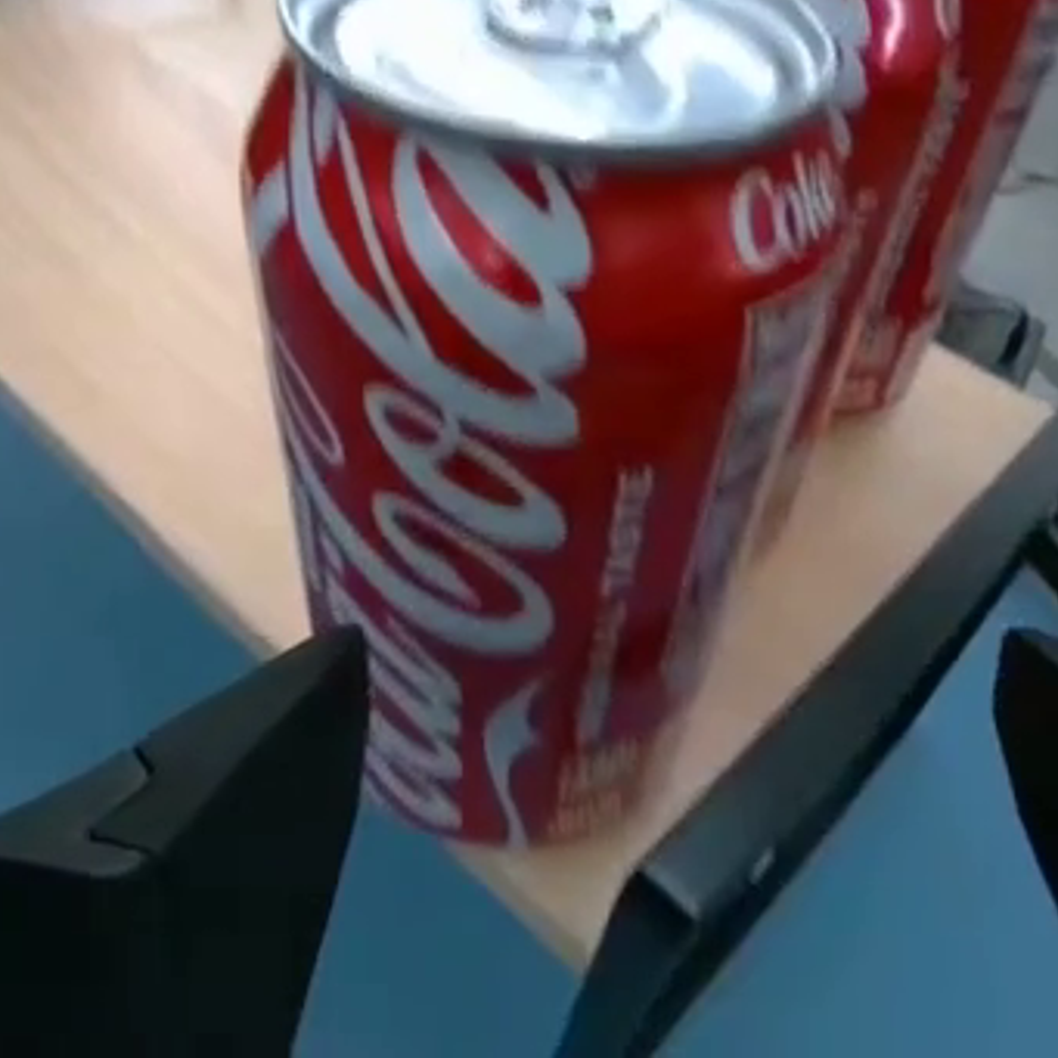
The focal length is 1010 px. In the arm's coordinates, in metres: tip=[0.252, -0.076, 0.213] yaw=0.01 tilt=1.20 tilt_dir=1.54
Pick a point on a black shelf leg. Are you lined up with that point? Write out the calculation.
Black shelf leg: pixel (898, 656)
Going straight down, the gripper lands at: (636, 871)
Error right in the image ≈ 0.044 m
Error up in the image ≈ 0.039 m
Image right, in the arm's axes = (cos(yaw), sin(yaw)) = (cos(0.01), sin(0.01)) = (1.000, 0.010)
Image up, in the arm's axes = (-sin(yaw), cos(yaw)) = (-0.010, 1.000)
Move = error right × image right + error up × image up = 0.044 × (1.000, 0.010) + 0.039 × (-0.010, 1.000) = (0.044, 0.039) m
Goal = tip + move = (0.252, -0.076) + (0.044, 0.039) = (0.296, -0.037) m
Length of the move = √(0.044² + 0.039²) = 0.059 m
Lined up (within 0.02 m)? 0.059 ≥ 0.02, so no
